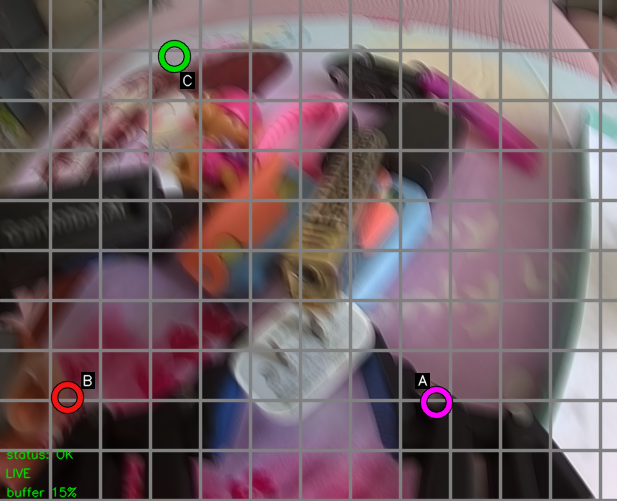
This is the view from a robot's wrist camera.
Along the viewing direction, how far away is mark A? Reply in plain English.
Close to 2.8 inches.
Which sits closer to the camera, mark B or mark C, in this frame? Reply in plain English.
That's mark B.
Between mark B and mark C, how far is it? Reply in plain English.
Straight line: 15.5 inches.
